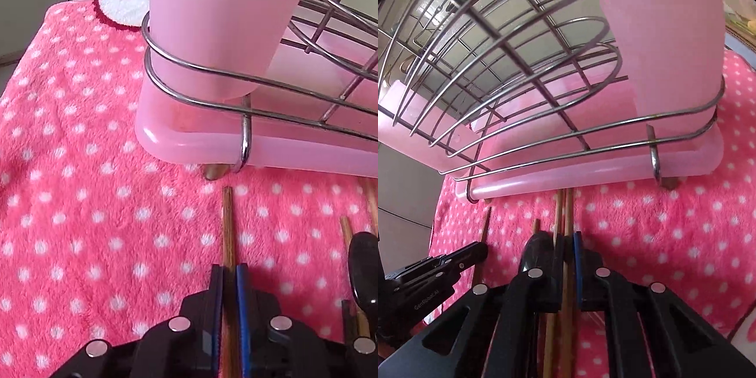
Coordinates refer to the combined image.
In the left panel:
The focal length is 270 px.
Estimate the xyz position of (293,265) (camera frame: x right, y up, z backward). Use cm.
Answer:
(5.4, -4.0, -12.8)

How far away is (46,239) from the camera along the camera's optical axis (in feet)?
0.400

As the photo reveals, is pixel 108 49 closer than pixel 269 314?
No

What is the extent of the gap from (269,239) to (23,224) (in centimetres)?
13.2

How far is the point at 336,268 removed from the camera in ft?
0.422

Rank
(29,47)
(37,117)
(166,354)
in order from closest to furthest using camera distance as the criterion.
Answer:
(166,354), (37,117), (29,47)

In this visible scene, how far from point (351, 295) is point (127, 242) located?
12.5 centimetres

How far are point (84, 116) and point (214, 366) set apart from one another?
0.479ft

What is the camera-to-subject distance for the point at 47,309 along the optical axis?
10.7 centimetres

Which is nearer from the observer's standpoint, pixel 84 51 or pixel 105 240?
pixel 105 240

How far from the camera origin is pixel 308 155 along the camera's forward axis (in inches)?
4.74

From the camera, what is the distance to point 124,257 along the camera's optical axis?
12.2 cm

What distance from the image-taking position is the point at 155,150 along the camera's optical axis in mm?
120

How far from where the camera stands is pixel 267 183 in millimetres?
146

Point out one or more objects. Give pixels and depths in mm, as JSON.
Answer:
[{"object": "single brown chopstick", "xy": [229, 224], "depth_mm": 134}, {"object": "black spoon", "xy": [372, 276], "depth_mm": 112}, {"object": "pink dotted towel", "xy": [59, 193], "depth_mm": 133}, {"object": "pink drip tray", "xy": [276, 141], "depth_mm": 118}]

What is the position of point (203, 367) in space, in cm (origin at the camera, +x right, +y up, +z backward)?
(0.2, -5.1, -6.5)

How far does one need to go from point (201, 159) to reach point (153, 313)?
7.4cm

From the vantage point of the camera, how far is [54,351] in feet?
0.323
